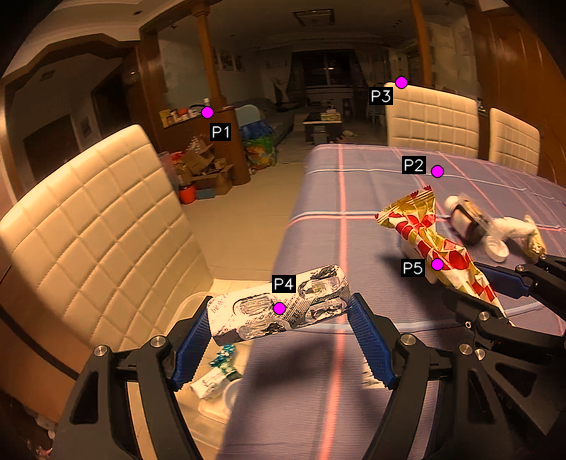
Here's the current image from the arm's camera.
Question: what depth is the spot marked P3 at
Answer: 118.0 inches

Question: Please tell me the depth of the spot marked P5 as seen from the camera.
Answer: 5.1 inches

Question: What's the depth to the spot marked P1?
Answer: 74.2 inches

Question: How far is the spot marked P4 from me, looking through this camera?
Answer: 4.0 inches

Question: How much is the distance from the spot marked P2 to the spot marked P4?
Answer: 19.0 inches

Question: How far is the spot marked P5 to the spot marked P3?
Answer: 190.2 inches

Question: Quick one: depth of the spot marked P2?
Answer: 15.0 inches

